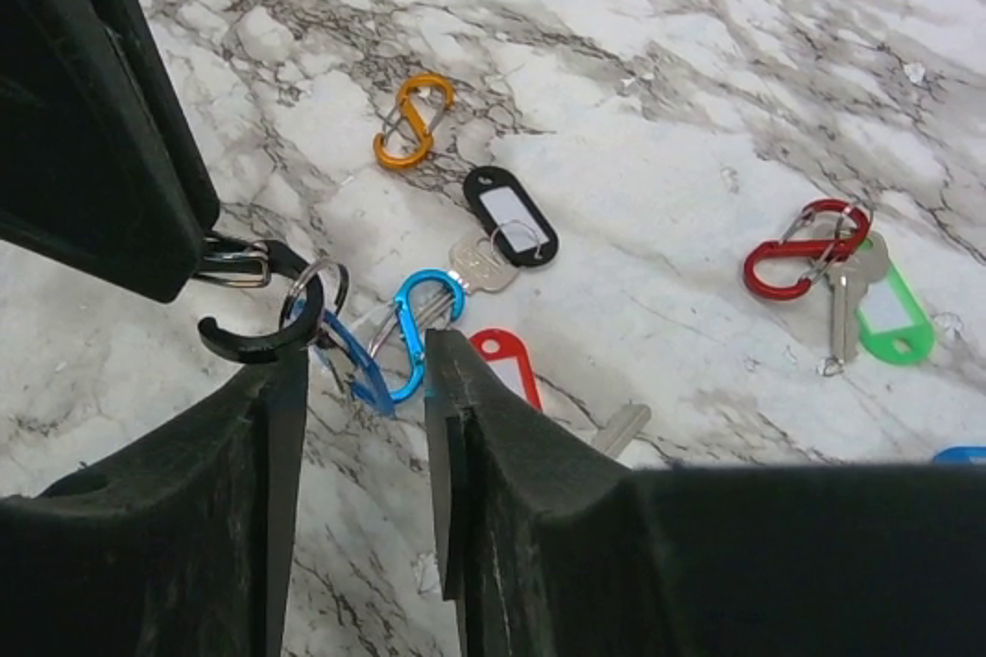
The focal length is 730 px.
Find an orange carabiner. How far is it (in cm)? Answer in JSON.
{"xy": [414, 120], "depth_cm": 29.5}
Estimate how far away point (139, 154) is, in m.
0.11
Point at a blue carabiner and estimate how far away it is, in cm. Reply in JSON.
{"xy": [423, 312], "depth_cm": 25.3}
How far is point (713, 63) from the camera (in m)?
0.31
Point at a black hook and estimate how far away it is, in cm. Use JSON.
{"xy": [257, 344], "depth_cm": 12.1}
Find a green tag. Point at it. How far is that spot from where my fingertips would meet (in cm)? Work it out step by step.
Where the fingertips would meet: at (365, 342), depth: about 14.9 cm
Green tag: at (892, 323), depth: about 23.8 cm
Forward = object depth - fingertip depth = 23.8 - 14.9 = 8.9 cm
Right of the fingertips: about 17.1 cm
Down from the fingertips: about 0.5 cm
Straight-line distance = sqrt(forward^2 + right^2 + down^2) = sqrt(8.9^2 + 17.1^2 + 0.5^2) = 19.3 cm
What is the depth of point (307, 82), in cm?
31.8
